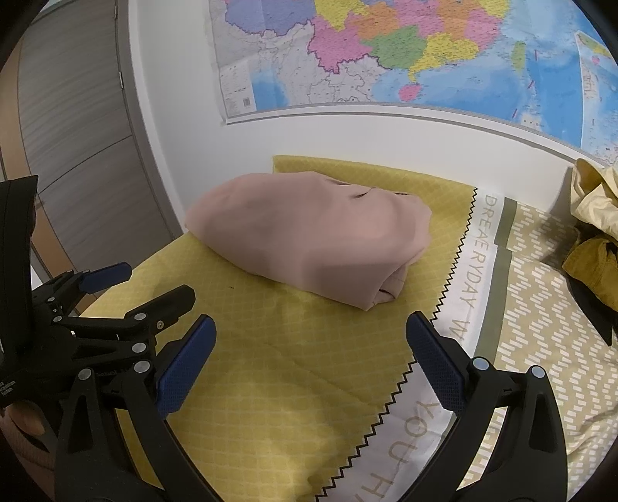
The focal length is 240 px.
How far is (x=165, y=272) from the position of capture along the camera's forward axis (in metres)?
0.296

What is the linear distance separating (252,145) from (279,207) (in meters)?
0.372

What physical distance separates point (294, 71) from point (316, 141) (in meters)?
0.156

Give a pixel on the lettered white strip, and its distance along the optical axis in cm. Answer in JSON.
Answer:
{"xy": [475, 270], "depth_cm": 22.5}

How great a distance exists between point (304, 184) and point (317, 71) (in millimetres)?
241

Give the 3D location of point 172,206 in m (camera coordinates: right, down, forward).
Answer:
(-0.767, -0.251, 1.189)

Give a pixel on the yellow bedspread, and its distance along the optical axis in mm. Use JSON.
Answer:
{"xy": [270, 379], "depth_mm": 169}

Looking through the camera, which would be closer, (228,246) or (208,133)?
(228,246)

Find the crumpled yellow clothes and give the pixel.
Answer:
[595,216]

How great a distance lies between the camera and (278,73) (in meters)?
0.392

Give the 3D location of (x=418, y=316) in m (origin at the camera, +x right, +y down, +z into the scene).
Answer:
(0.052, 0.031, 0.101)

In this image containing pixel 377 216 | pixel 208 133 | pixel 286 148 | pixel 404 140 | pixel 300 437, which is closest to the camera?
pixel 300 437

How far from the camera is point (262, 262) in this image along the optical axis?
24.5 centimetres

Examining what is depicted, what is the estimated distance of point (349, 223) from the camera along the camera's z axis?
9.50 inches

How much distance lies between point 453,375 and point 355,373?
115 millimetres

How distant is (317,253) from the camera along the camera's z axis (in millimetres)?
215

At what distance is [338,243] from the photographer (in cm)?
21.8

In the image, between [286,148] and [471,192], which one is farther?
[286,148]

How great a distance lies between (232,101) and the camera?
519 mm

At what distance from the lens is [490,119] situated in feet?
0.726
